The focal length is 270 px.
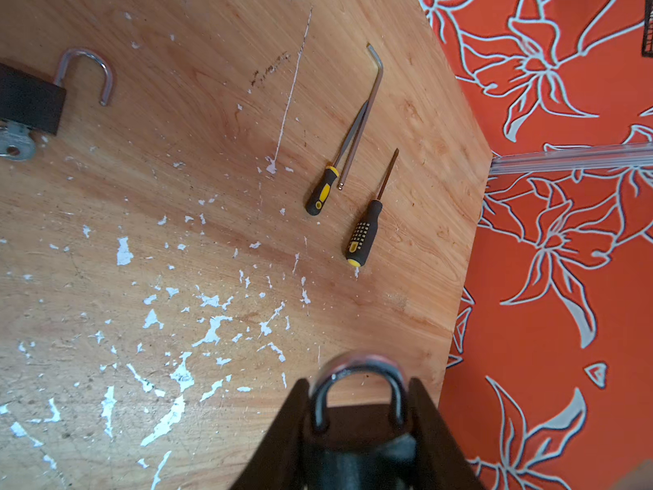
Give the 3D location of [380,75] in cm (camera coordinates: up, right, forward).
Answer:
(22.6, 7.9, 37.8)

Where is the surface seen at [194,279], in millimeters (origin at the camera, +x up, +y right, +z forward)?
(-27, -114, 258)

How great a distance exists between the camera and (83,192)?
0.208 m

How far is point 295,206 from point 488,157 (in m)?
0.600

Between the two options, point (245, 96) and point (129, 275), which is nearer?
point (129, 275)

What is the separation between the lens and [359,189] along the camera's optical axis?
37.7 cm

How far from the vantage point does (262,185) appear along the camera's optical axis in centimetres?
28.8

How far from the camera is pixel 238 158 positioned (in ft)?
0.887

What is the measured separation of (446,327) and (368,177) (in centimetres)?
39.4

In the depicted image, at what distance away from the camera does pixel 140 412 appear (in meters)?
0.244

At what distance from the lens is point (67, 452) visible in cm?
21.9

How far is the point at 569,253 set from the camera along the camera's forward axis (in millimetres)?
562

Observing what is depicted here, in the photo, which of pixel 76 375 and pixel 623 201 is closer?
pixel 76 375

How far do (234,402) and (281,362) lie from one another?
56mm

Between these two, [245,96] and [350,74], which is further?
[350,74]

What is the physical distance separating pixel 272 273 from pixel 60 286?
0.156 metres

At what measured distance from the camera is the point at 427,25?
1.456 feet
